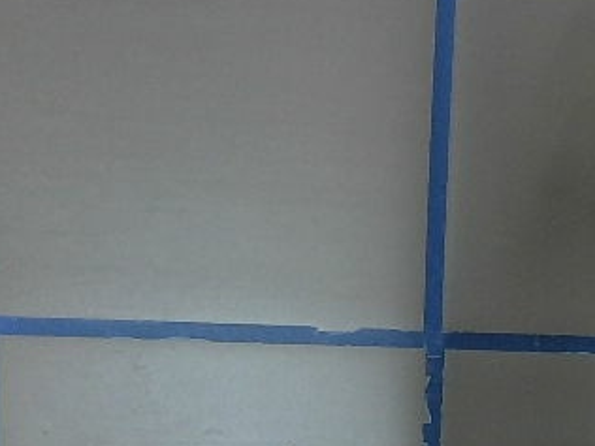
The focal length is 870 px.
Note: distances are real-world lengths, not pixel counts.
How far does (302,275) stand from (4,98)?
0.580ft

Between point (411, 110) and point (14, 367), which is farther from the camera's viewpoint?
point (14, 367)

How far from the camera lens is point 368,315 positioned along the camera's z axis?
0.467 m

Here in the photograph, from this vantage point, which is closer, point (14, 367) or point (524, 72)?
point (524, 72)

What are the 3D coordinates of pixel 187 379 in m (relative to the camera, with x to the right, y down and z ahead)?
(-0.059, 0.085, 0.479)

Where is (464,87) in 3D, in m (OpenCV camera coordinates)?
(0.087, -0.071, 0.456)

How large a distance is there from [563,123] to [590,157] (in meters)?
0.023

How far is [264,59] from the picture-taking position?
0.467 meters

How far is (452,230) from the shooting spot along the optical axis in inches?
18.10

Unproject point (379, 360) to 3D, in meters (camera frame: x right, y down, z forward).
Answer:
(0.044, 0.074, 0.467)

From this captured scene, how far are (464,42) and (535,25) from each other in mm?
38

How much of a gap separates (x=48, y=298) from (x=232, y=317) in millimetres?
98

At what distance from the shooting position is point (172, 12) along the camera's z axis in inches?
18.57

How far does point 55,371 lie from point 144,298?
63mm

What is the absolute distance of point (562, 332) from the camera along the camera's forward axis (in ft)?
1.493

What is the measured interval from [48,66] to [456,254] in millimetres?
232

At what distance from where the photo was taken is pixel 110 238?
0.480m

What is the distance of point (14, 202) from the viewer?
19.10 inches

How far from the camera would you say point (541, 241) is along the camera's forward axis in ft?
1.492

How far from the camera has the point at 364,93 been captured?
1.516ft
